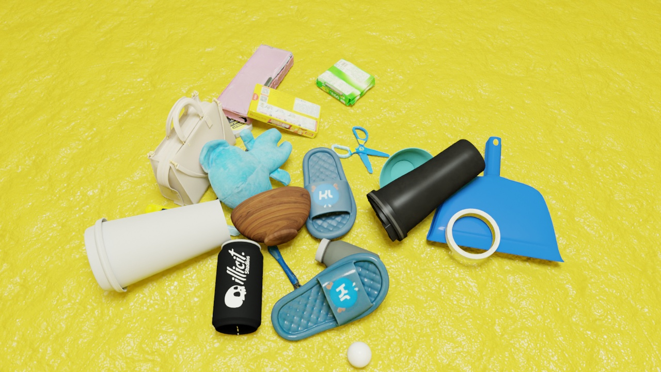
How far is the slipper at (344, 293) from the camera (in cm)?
78.4
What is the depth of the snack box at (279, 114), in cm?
101.2
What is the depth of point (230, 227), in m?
0.900
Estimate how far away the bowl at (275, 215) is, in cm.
84.1
